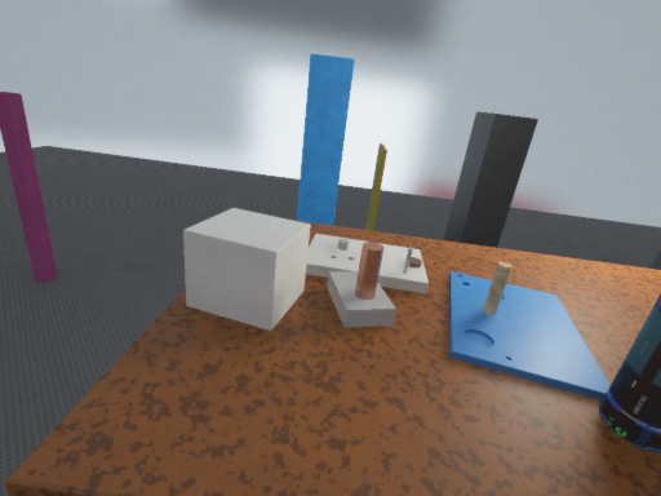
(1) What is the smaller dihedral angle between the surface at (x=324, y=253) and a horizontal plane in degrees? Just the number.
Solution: 0
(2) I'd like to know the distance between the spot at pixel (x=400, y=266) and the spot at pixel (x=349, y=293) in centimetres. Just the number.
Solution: 14.0
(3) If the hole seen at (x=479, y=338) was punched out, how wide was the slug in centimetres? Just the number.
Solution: 3.3
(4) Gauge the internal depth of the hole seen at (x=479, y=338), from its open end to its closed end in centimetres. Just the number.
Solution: 0.4
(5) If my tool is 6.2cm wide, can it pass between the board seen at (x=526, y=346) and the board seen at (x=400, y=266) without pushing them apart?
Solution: No
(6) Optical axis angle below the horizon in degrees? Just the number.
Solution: 23
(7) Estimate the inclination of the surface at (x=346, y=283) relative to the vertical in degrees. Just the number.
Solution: 90
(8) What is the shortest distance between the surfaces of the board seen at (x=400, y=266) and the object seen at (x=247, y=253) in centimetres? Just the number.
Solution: 4.6
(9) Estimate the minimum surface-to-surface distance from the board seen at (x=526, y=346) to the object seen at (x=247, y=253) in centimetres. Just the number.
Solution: 19.0
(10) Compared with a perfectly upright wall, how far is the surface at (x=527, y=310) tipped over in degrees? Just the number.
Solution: 90
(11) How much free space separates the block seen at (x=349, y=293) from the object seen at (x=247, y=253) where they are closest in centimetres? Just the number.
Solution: 3.4
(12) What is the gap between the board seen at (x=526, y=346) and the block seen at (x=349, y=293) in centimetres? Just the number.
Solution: 6.6
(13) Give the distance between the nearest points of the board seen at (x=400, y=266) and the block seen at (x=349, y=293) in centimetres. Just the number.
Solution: 0.7
